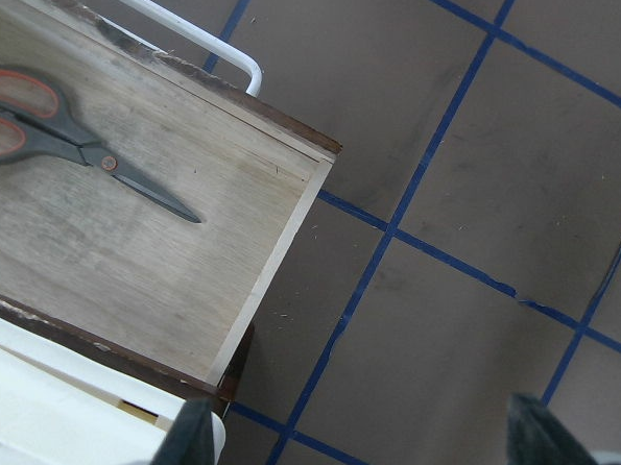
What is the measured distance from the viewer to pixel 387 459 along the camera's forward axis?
1.697 ft

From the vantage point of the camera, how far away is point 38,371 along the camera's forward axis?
25.1cm

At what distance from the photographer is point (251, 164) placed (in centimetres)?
38.9

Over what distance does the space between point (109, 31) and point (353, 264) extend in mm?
307

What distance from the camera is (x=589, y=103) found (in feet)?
1.707

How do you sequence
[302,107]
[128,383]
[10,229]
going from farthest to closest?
[302,107] > [10,229] > [128,383]

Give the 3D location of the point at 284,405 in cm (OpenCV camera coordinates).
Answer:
(-2.7, 18.2, 51.0)

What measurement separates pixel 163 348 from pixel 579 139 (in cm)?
47.2

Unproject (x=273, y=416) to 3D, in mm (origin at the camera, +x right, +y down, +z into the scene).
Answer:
(-38, 193, 509)

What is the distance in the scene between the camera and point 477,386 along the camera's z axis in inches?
20.52

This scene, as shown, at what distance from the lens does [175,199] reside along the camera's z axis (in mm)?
379

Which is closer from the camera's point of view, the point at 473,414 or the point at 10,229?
the point at 10,229

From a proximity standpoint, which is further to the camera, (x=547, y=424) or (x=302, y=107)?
(x=302, y=107)

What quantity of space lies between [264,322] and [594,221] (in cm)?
37.4

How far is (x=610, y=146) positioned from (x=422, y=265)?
246 millimetres

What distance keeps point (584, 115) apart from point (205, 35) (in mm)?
410

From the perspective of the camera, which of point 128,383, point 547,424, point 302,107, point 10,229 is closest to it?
point 547,424

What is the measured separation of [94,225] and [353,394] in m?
0.309

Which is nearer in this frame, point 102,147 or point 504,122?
point 102,147

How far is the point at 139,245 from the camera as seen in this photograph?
1.231ft

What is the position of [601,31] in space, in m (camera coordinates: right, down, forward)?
(0.317, -0.219, 0.519)

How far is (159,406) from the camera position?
0.271 metres

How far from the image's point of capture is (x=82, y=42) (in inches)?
13.64
